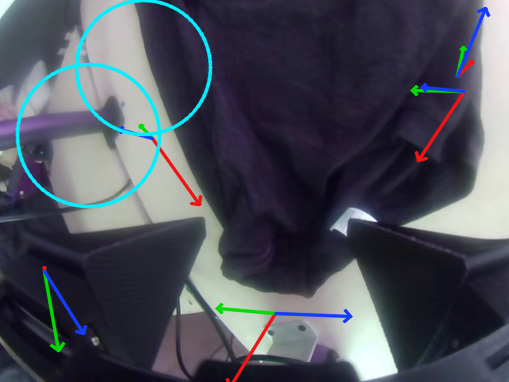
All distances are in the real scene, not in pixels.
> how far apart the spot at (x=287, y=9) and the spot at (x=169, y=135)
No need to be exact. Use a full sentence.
The actual distance between the spot at (x=287, y=9) and the spot at (x=169, y=135) is close to 151 mm.
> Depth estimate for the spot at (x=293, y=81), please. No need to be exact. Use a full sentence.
Seen from the camera, the spot at (x=293, y=81) lies at a depth of 132 mm.
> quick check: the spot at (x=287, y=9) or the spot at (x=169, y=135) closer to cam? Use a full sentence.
Between the spot at (x=169, y=135) and the spot at (x=287, y=9), the nearer to the camera turns out to be the spot at (x=287, y=9).
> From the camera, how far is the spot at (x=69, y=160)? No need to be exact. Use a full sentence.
The distance from the camera to the spot at (x=69, y=160) comes out to 360 mm.
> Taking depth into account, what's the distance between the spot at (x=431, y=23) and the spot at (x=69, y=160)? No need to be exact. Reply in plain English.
Straight-line distance, the spot at (x=431, y=23) to the spot at (x=69, y=160): 533 mm.
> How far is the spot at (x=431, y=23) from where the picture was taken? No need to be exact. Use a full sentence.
The range from the camera to the spot at (x=431, y=23) is 86 mm.
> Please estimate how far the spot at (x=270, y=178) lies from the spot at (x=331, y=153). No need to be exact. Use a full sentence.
Between the spot at (x=270, y=178) and the spot at (x=331, y=153), the distance is 39 mm.
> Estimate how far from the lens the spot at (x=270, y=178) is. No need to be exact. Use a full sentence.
The spot at (x=270, y=178) has a depth from the camera of 144 mm.
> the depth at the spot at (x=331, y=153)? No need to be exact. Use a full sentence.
From where the picture was taken, the spot at (x=331, y=153) is about 130 mm away.
